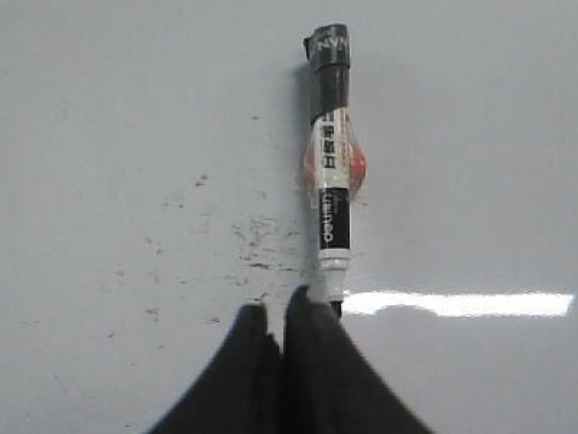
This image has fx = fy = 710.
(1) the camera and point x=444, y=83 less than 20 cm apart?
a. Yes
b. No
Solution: b.
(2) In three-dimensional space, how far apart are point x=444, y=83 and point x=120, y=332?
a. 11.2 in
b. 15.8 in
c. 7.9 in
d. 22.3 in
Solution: c.
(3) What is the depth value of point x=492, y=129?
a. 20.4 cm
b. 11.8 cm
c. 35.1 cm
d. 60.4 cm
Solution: c.
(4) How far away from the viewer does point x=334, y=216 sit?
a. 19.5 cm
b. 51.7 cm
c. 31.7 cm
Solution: c.
